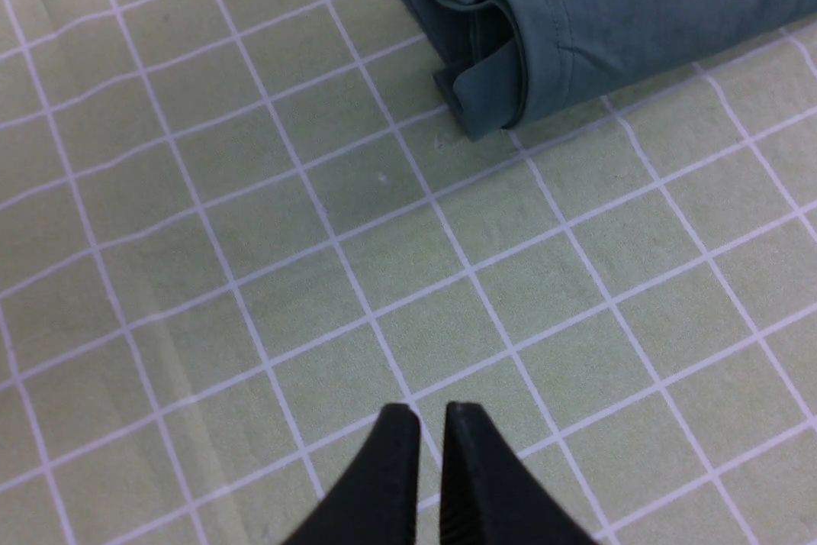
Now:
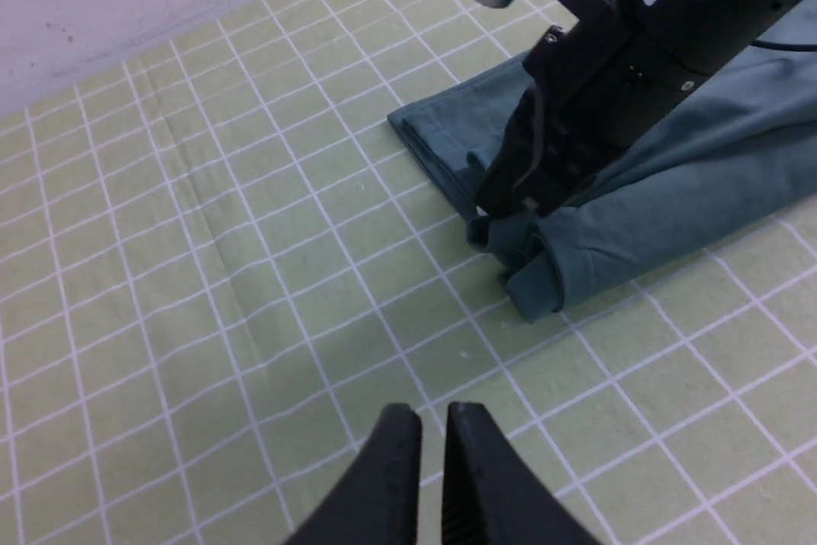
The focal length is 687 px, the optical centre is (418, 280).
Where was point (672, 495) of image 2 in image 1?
[621, 372]
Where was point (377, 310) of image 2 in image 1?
[268, 104]
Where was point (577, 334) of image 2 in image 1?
[528, 164]
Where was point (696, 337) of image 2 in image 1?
[671, 180]
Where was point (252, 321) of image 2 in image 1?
[90, 101]
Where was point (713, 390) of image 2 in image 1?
[684, 248]
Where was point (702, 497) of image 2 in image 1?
[655, 376]
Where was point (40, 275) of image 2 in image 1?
out of view
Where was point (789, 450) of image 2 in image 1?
[761, 328]
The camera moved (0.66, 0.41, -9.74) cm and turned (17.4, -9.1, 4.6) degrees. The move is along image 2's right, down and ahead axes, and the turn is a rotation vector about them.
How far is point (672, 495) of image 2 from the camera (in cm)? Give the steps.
Match in image 1: (621, 372)
Lens distortion: small
Corrected for the turn = (621, 372) rotated by (-17.4, 9.1, -4.6) degrees = (791, 591)
Parallax in x = 791 − 672 = 119 px
Pixels from centre = 791 − 418 = 373 px
Depth = (focal length × move right − pixels from centre × move ahead) / parallax = (687 × 0.66 − 373 × (-9.74)) / 119 = (453.42 − (-3633.02)) / 119 = 4086.44 / 119 = 34.3 cm
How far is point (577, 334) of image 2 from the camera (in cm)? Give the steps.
Match in image 1: (528, 164)
Lens distortion: small
Corrected for the turn = (528, 164) rotated by (-17.4, 9.1, -4.6) degrees = (642, 361)
Parallax in x = 642 − 577 = 65 px
Pixels from centre = 642 − 418 = 224 px
Depth = (focal length × move right − pixels from centre × move ahead) / parallax = (687 × 0.66 − 224 × (-9.74)) / 65 = (453.42 − (-2181.76)) / 65 = 2635.18 / 65 = 40.5 cm
